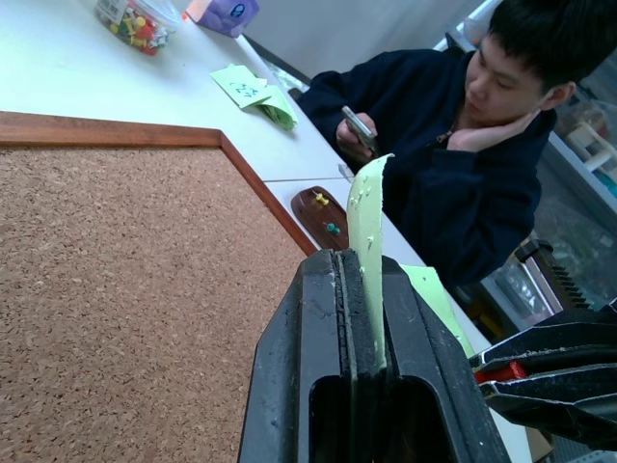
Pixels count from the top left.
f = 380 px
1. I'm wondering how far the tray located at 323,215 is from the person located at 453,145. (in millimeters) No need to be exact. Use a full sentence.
The person located at 453,145 and the tray located at 323,215 sit about 457 millimetres from each other.
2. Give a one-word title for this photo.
Workspace
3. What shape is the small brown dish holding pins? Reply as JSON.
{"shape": "oval"}
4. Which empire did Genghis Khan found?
The Mongol Empire
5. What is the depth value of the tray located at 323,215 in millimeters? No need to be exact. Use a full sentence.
Along the camera's viewing axis, the tray located at 323,215 is 377 millimetres out.
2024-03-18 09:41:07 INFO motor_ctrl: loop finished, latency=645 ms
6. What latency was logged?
645 ms
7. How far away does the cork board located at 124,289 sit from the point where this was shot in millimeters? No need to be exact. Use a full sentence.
The camera sees the cork board located at 124,289 at a depth of 151 millimetres.
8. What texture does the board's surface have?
Speckled, grainy cork
